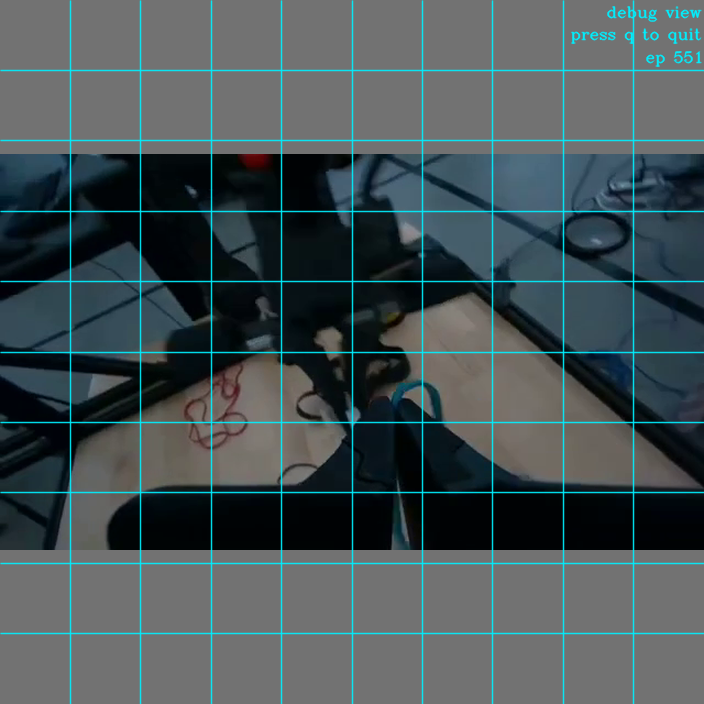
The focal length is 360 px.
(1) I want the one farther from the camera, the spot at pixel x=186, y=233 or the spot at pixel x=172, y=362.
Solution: the spot at pixel x=186, y=233
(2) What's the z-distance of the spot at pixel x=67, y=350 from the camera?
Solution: 2229 millimeters
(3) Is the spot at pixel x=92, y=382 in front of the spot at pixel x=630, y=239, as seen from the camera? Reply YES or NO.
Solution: YES
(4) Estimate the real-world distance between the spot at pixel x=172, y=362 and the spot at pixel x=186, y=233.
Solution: 338 millimeters
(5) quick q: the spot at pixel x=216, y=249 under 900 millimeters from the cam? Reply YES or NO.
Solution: YES
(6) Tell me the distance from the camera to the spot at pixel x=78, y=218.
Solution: 838 millimeters
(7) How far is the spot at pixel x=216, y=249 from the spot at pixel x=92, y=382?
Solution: 426 millimeters
